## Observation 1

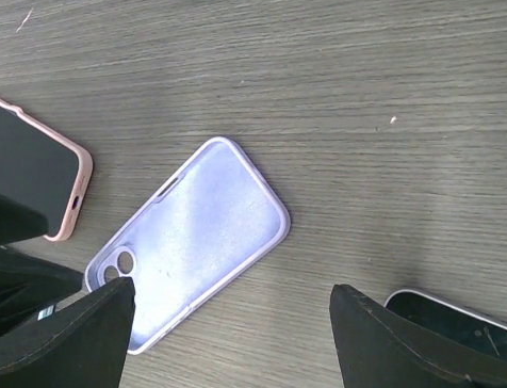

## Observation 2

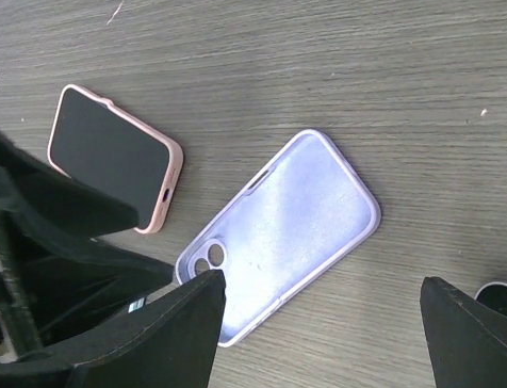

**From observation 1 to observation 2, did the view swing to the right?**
No.

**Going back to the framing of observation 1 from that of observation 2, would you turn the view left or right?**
Right.

